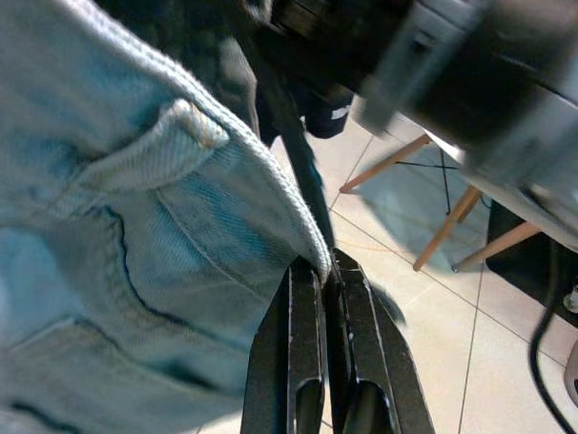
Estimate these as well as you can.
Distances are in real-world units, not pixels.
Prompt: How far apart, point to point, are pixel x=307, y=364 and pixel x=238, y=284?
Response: Roughly 2 inches

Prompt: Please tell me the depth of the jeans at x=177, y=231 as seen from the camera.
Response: Roughly 5 inches

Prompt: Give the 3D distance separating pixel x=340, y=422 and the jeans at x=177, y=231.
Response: Roughly 3 inches

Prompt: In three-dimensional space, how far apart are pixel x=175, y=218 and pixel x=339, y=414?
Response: Roughly 3 inches

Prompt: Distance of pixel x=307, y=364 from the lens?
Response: Roughly 3 inches

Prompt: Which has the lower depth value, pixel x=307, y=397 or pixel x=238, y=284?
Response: Pixel x=307, y=397

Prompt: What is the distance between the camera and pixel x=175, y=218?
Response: Roughly 4 inches

